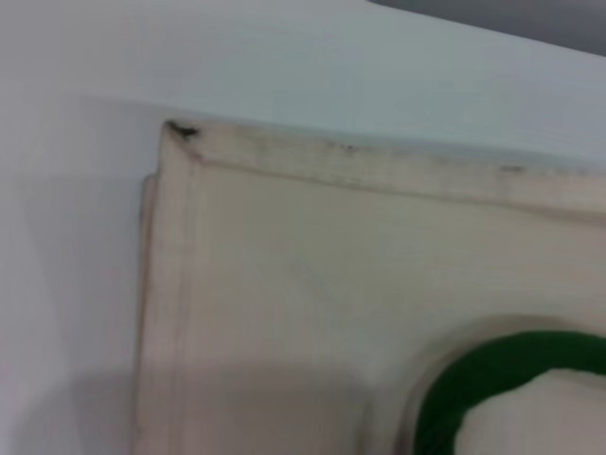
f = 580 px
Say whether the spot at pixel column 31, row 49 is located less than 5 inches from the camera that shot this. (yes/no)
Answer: no
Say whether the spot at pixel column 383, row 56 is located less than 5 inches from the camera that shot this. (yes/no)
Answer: no
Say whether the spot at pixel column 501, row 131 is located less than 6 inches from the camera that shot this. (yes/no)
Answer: no
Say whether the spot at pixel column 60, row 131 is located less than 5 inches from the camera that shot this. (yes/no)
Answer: no
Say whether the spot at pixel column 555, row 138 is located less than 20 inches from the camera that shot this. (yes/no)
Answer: yes
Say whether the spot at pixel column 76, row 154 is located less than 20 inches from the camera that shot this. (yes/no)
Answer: yes
